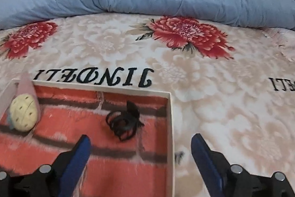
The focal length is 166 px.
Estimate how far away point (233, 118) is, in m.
0.263
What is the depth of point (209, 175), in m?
0.078
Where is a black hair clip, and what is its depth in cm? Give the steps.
Position in the image: (125, 123)
Edge pixels: (111, 130), (140, 113)
Apparent size = sqrt((140 - 111)**2 + (130 - 113)**2) = 34 px
Actual size ~ 4.7 cm
Depth = focal length * actual size / apparent size = 166 * 4.7 / 34 = 22.9 cm
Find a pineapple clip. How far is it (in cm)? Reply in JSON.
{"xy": [23, 116], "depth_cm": 21.9}
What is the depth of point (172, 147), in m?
0.207
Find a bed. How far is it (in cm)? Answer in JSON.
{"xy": [234, 103], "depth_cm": 28.7}
